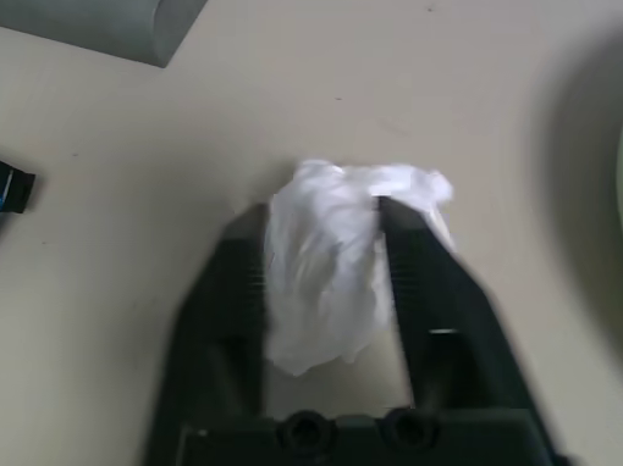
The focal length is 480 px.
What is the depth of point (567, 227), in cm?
16.8
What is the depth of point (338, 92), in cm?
19.1
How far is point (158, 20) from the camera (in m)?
0.182
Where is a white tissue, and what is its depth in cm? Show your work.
Location: (330, 303)
Opposite edges: (358, 167), (358, 351)
Apparent size = 351 - 167 = 184 px
Real size ≈ 5.2 cm
Distance = focal length · real size / apparent size = 480 · 5.2 / 184 = 13.6 cm
